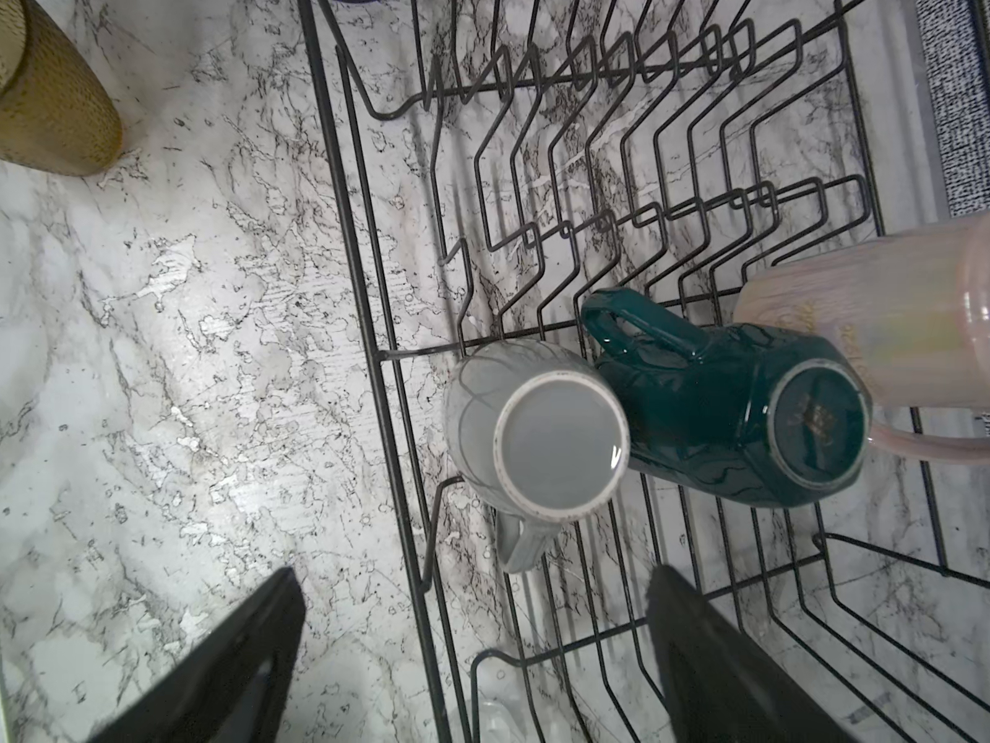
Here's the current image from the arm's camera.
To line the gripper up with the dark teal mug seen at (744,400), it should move 10 cm to the right and 0 cm up.
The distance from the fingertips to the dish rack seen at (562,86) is 32 cm.
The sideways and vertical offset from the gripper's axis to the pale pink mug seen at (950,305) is 21 cm to the right and 3 cm up.
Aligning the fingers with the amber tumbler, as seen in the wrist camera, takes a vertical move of 10 cm up.
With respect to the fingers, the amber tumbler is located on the left.
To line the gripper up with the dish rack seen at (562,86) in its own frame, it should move 6 cm to the right and 12 cm up.
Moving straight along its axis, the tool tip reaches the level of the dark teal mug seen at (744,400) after 8 cm.
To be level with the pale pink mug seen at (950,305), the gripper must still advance 11 cm.
